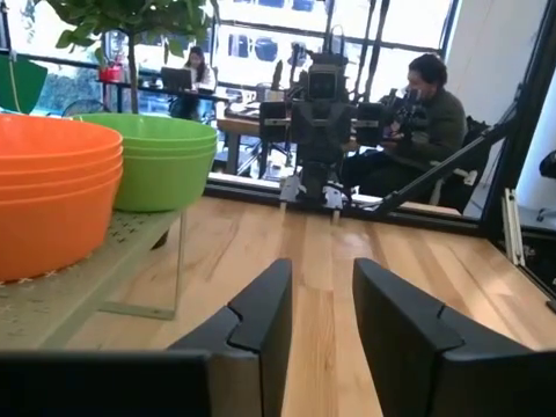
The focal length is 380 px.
| hand lateral shift for the orange bowl seen at 1,242 (centimeters; use signs: + is left) | 13.8 |
| the orange bowl seen at 1,242 z-depth (centimeters) | 16.4 |
